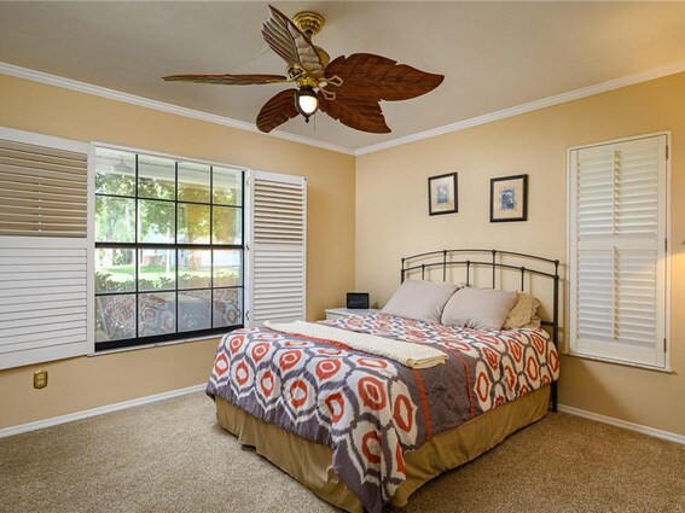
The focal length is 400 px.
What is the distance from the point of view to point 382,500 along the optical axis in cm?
181

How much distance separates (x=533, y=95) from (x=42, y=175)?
3.78m

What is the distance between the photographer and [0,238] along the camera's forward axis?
276 cm

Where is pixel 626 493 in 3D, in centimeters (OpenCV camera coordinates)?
(151, 126, 213)

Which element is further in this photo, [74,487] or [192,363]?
[192,363]

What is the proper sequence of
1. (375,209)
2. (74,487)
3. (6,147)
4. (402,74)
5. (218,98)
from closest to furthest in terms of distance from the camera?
(402,74) < (74,487) < (6,147) < (218,98) < (375,209)

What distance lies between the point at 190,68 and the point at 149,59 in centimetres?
27

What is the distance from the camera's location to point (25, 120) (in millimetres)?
2930

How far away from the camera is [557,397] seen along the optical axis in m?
3.28

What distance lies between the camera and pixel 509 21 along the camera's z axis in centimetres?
223

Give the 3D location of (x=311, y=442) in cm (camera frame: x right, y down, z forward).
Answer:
(-16, 97, 212)

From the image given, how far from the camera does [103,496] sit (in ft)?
6.94

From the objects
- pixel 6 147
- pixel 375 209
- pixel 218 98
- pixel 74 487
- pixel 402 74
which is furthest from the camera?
pixel 375 209

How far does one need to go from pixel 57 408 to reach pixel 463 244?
364cm

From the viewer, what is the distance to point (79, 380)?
3.12 metres

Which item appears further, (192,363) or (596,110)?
(192,363)

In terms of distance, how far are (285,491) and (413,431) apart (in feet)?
2.61

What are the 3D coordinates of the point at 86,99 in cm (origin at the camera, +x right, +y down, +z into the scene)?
(-199, -122, 318)

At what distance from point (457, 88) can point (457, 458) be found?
2.60m

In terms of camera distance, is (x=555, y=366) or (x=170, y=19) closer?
(x=170, y=19)

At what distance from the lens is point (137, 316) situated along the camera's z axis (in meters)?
3.52

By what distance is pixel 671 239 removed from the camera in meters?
2.74

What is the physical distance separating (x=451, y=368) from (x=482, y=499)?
66cm
